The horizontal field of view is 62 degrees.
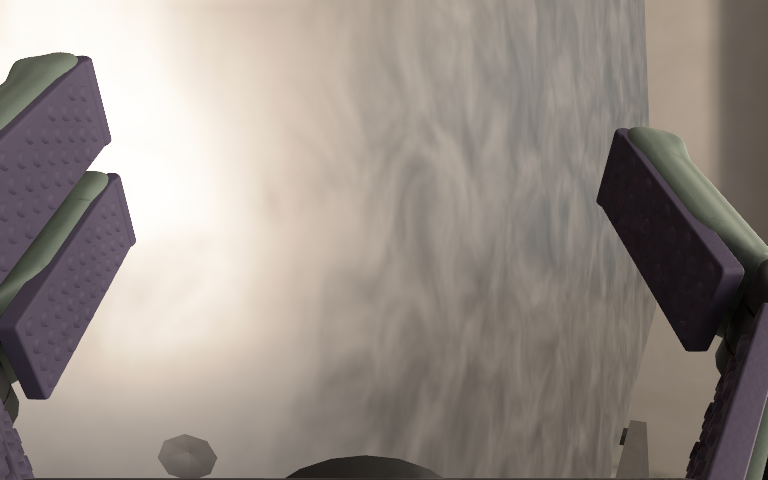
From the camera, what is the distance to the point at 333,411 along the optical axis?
23.9 centimetres

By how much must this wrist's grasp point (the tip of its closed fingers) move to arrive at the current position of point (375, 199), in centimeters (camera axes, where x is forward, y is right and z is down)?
(13.2, 0.1, -0.3)

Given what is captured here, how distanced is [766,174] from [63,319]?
285.0 centimetres

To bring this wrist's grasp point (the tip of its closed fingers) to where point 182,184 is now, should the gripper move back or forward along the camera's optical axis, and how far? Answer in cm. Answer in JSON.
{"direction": "forward", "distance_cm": 4.2}

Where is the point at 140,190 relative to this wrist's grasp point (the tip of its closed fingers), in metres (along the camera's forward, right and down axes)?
(0.030, -0.058, 0.001)

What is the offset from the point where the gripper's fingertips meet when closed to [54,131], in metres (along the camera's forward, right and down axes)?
(-0.023, -0.052, -0.005)

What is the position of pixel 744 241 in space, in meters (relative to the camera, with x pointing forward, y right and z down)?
(0.101, 0.057, 0.000)

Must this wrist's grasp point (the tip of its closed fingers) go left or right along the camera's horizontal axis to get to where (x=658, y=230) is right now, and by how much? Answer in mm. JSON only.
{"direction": "right", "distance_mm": 54}

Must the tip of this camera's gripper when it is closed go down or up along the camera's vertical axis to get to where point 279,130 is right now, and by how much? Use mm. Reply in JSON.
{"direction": "up", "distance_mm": 23}

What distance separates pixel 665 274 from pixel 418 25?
0.705 ft

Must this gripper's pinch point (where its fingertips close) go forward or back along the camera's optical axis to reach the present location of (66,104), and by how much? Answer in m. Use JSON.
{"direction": "back", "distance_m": 0.019}

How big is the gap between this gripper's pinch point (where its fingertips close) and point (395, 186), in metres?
0.15

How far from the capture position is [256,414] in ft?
0.66

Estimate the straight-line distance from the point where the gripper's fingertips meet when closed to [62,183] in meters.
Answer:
0.06

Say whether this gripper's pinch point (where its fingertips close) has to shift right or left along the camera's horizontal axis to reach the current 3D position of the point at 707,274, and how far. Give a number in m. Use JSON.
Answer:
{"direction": "right", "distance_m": 0.054}

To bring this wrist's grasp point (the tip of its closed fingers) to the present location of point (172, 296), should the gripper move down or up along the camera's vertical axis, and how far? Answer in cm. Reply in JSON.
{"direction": "down", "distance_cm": 2.9}

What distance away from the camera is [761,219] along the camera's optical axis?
255.6 cm

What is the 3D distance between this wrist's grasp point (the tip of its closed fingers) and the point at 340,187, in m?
0.11

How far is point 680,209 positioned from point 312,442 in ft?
0.53

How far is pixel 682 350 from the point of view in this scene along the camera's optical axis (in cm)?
292.2
